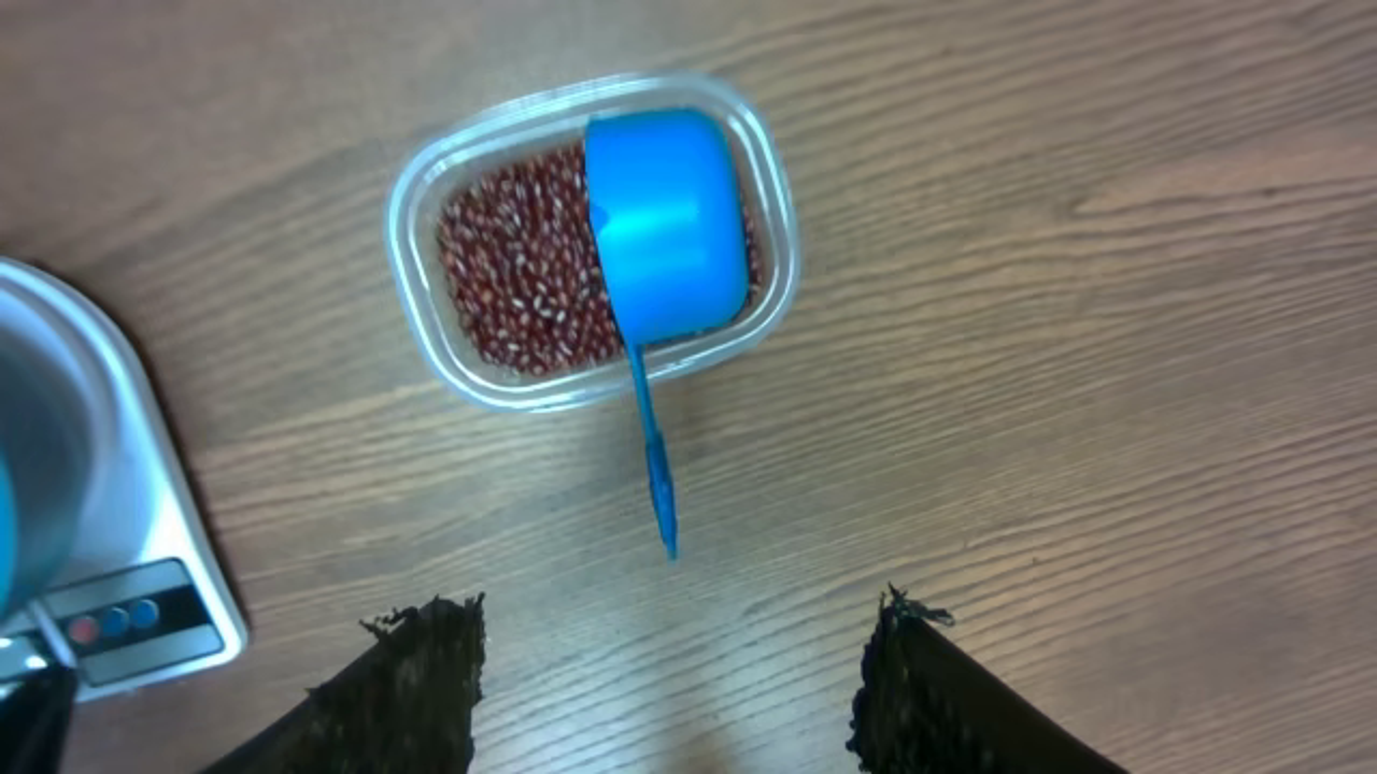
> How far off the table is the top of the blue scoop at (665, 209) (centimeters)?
13.4 cm
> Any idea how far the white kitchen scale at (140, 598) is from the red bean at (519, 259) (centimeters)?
25.0 cm
